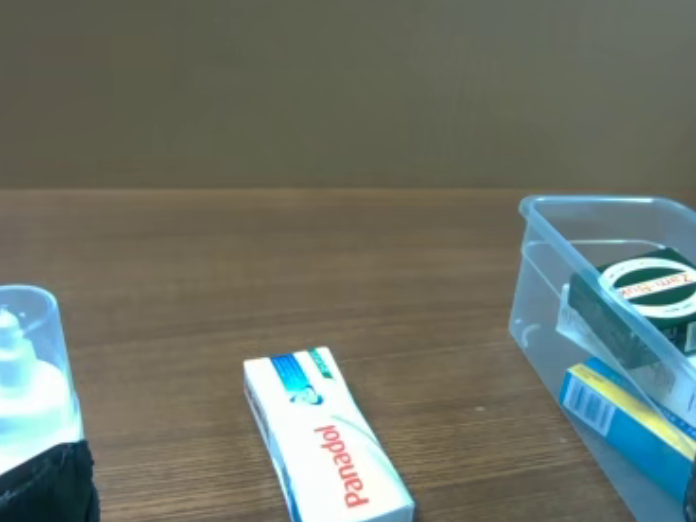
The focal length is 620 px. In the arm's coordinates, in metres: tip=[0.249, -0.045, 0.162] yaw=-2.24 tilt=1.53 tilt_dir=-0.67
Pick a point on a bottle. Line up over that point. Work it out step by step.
Bottle: at (4, 337)
Where the gripper would land: below the image
Error right in the image ≈ -0.114 m
Error up in the image ≈ 0.079 m
Image right, in the arm's axes = (cos(yaw), sin(yaw)) = (cos(-2.24), sin(-2.24)) = (-0.620, -0.784)
Image up, in the arm's axes = (-sin(yaw), cos(yaw)) = (0.784, -0.620)
Move = error right × image right + error up × image up = -0.114 × (-0.620, -0.784) + 0.079 × (0.784, -0.620) = (0.133, 0.040) m
Goal = tip + move = (0.249, -0.045) + (0.133, 0.040) = (0.382, -0.005) m
Distance to move = √(0.133² + 0.040²) = 0.139 m
Lined up before moving (within 0.02 m)? 0.139 ≥ 0.02, so no
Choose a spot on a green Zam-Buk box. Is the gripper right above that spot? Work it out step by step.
Green Zam-Buk box: at (678, 295)
Where the gripper would land: below the image
Error right in the image ≈ 0.153 m
Error up in the image ≈ 0.205 m
Image right, in the arm's axes = (cos(yaw), sin(yaw)) = (cos(-2.24), sin(-2.24)) = (-0.620, -0.784)
Image up, in the arm's axes = (-sin(yaw), cos(yaw)) = (0.784, -0.620)
Move = error right × image right + error up × image up = 0.153 × (-0.620, -0.784) + 0.205 × (0.784, -0.620) = (0.066, -0.247) m
Goal = tip + move = (0.249, -0.045) + (0.066, -0.247) = (0.315, -0.292) m
Distance to move = √(0.066² + (-0.247)²) = 0.256 m
Lined up (within 0.02 m)? 0.256 ≥ 0.02, so no
